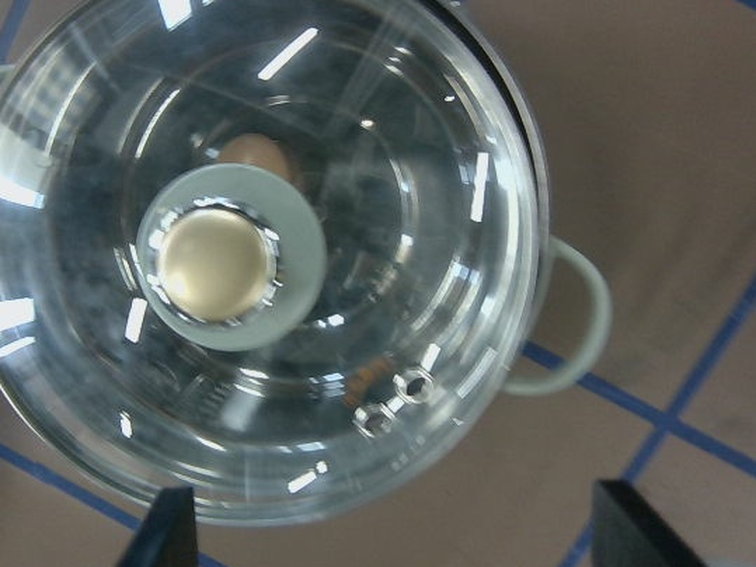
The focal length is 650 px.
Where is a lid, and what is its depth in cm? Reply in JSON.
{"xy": [250, 223], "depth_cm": 22.0}
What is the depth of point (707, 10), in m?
0.357
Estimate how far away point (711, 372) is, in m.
0.383
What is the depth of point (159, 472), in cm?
28.6
